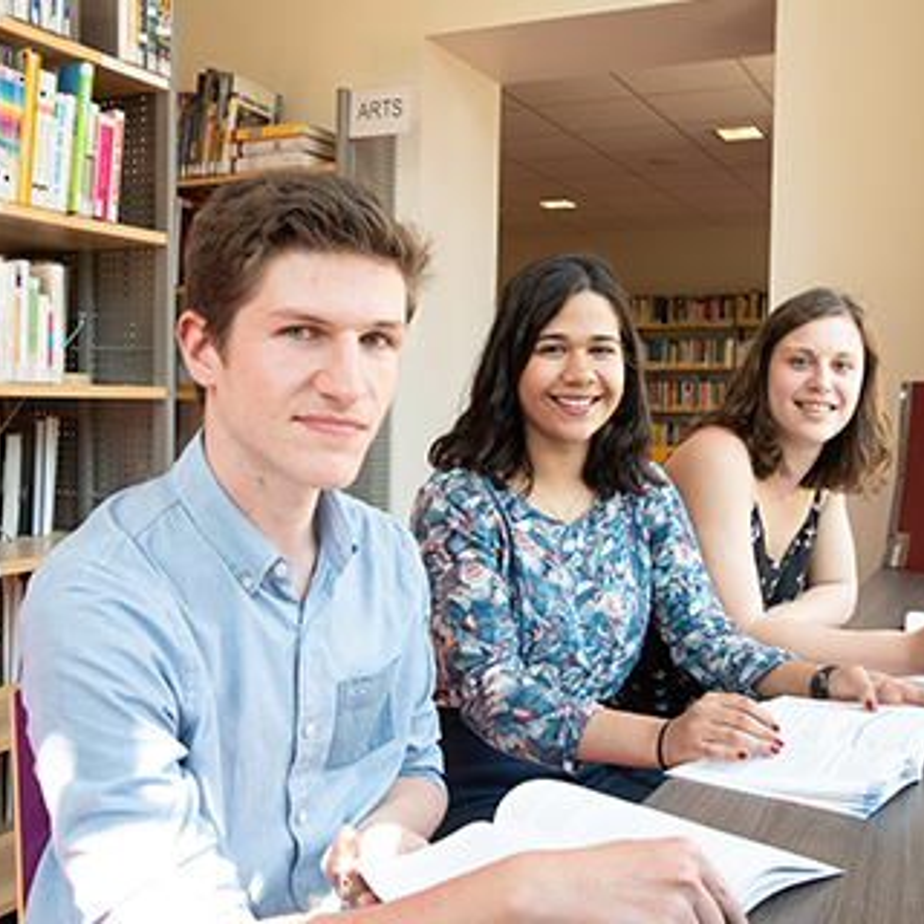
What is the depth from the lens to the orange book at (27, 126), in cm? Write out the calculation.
Opposite edges: (33, 50), (25, 204)
True size across the view ~ 34.8 cm
Apparent size = sqrt((33 - 25)**2 + (204 - 50)**2) = 154 px
Focal length ~ 1020 px
Depth = focal length * true size / apparent size = 1020 * 34.8 / 154 = 230.5 cm
